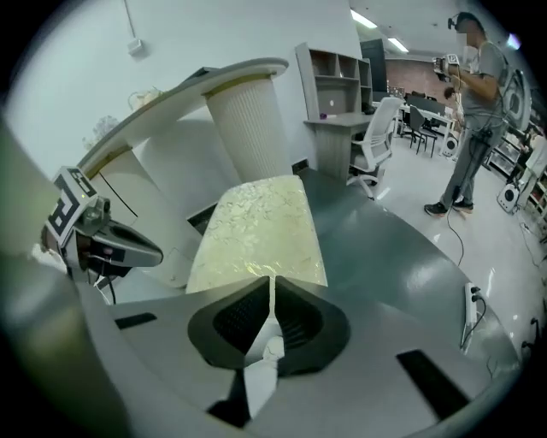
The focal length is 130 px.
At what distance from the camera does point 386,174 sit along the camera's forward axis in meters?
1.321

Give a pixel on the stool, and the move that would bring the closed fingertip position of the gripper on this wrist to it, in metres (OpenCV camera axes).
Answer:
(256, 227), offset (-0.029, -0.031, 0.138)

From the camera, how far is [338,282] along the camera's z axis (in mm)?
473

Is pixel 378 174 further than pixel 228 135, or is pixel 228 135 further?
pixel 378 174

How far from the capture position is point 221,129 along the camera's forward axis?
428 millimetres

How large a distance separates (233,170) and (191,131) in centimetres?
39.4

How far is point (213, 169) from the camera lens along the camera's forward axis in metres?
0.828

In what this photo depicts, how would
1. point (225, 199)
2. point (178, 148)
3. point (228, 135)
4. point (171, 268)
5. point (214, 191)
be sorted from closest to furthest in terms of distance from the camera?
1. point (225, 199)
2. point (228, 135)
3. point (171, 268)
4. point (178, 148)
5. point (214, 191)

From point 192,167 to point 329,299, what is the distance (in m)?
0.980

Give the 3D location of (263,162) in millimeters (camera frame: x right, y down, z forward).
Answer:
(-49, -218, 507)

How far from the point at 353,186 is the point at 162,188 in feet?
5.573

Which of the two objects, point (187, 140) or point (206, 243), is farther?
point (187, 140)

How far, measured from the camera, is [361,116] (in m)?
0.785

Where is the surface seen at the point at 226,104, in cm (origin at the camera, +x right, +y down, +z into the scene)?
(-16.5, -37.1, 33.5)

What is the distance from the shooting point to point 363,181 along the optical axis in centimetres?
112.2

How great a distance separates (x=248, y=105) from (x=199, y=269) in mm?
489

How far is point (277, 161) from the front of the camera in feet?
1.715

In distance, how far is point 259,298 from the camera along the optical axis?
0.090m

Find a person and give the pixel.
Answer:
(475, 111)
